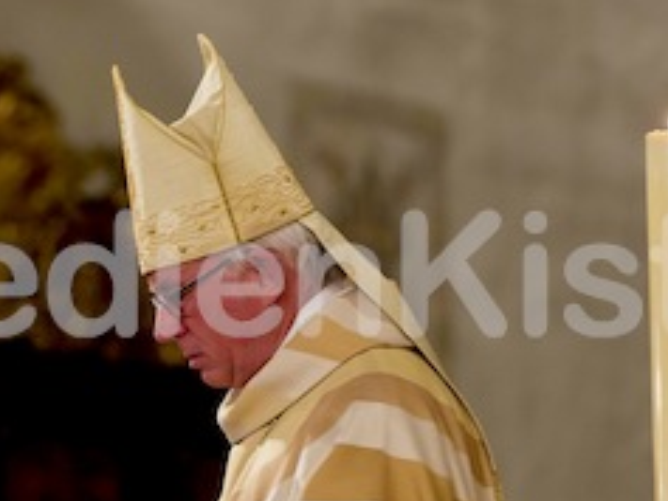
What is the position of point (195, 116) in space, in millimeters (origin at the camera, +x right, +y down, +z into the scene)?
(-178, -173, 8405)

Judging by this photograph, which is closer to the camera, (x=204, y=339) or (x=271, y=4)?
(x=204, y=339)

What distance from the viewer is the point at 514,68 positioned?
2776 centimetres

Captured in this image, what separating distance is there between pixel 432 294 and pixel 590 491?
1.17 metres

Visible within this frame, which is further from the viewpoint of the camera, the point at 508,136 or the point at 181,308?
the point at 508,136

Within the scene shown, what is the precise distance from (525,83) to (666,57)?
145 centimetres

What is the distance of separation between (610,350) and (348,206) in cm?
248

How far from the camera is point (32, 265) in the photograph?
23062 mm

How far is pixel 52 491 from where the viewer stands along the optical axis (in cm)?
2342

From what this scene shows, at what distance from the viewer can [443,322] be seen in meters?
27.0

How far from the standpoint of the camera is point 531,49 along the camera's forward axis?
91.5 ft

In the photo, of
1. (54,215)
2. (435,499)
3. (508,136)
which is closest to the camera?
(435,499)

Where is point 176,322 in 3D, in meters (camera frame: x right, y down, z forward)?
(-0.20, 0.09, 8.41)

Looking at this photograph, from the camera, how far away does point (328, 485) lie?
25.0 feet

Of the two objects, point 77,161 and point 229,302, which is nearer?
point 229,302

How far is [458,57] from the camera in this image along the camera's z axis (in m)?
27.3

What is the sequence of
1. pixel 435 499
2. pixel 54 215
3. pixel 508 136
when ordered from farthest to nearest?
1. pixel 508 136
2. pixel 54 215
3. pixel 435 499

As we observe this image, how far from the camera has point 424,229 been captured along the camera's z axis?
26.9m

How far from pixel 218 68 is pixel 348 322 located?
376 millimetres

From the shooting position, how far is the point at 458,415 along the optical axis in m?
7.92

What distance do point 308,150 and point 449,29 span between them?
5.01 feet

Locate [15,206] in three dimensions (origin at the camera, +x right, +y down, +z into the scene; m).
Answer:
(-1.11, -0.15, 22.64)

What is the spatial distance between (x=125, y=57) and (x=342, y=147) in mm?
2248
